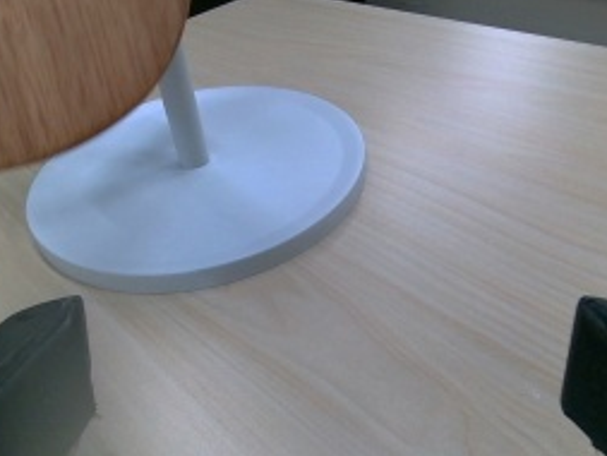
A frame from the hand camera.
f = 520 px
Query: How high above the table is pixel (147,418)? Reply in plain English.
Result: Its height is 0.0 cm.
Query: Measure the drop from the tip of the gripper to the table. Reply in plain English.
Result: The tips are 9.1 cm up.
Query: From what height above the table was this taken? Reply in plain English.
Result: The camera is at 17.4 cm.
